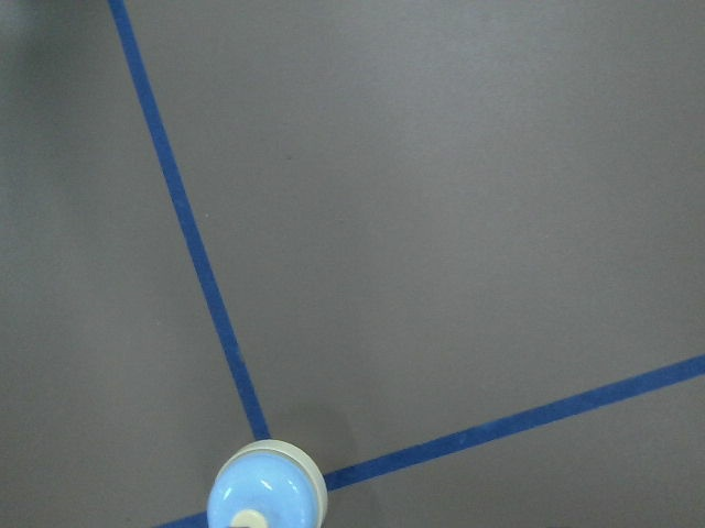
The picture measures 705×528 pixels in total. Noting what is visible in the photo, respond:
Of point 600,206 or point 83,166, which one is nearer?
point 600,206

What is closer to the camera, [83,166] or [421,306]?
[421,306]

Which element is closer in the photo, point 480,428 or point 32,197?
point 480,428

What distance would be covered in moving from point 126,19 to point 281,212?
166 millimetres

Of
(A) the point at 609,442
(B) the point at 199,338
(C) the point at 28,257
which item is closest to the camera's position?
(A) the point at 609,442

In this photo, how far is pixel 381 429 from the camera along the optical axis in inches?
11.43

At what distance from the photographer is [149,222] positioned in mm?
319

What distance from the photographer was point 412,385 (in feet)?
0.948

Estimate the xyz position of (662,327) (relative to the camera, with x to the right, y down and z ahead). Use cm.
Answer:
(16.5, 3.5, 27.1)

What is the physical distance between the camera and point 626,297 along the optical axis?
274 millimetres

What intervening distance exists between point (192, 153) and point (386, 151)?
4.77 inches

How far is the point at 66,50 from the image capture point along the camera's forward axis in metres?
0.334

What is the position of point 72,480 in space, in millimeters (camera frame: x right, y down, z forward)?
(-176, 137, 318)

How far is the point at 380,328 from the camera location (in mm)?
293

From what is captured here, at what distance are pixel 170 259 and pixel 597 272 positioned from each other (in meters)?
0.250

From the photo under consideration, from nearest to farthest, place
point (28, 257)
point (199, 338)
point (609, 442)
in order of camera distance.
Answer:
1. point (609, 442)
2. point (199, 338)
3. point (28, 257)

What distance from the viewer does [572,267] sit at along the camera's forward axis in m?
0.279

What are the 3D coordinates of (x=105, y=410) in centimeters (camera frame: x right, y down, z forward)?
(-15.5, 9.3, 31.7)

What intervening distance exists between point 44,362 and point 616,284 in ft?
1.143

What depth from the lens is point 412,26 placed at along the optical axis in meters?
0.300

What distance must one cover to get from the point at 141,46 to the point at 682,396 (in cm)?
37.9

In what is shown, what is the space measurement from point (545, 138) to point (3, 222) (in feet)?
1.134

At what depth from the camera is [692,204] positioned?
27.2 cm
